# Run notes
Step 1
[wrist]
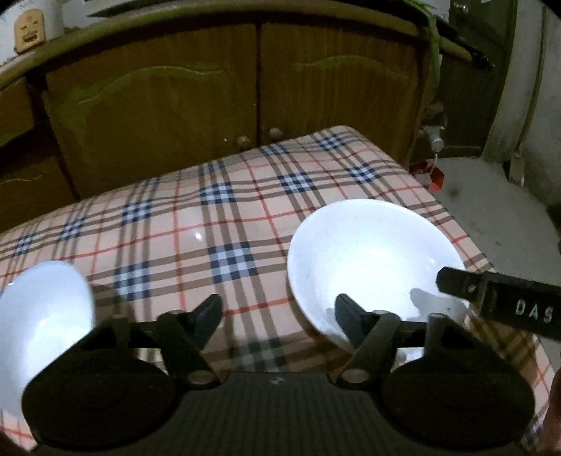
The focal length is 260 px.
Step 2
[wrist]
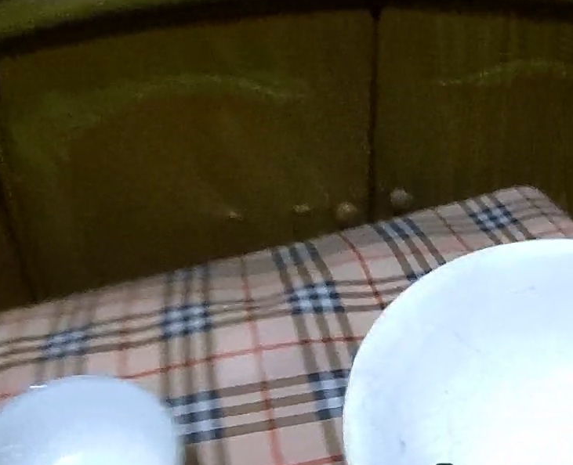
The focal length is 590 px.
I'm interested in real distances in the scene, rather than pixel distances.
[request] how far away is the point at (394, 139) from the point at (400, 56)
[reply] It comes to 3.3 inches.
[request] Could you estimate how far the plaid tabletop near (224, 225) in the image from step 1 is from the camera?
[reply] Approximately 10.2 inches.
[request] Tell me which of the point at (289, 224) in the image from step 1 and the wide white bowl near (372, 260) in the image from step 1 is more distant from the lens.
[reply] The point at (289, 224) in the image from step 1, it's more distant.
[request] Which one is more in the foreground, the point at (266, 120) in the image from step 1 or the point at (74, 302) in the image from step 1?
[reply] It looks like the point at (74, 302) in the image from step 1 is nearer.
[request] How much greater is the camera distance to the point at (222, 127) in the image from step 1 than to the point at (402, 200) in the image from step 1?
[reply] 4.0 inches.
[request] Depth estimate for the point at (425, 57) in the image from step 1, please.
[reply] Close to 14.2 inches.
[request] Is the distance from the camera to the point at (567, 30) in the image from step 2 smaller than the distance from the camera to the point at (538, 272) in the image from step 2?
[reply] No.
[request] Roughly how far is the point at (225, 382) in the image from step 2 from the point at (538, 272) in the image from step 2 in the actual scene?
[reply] Somewhere around 9.2 inches.
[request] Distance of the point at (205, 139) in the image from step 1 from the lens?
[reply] Around 15.9 inches.
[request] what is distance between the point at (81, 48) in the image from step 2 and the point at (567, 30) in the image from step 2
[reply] Roughly 18.2 inches.
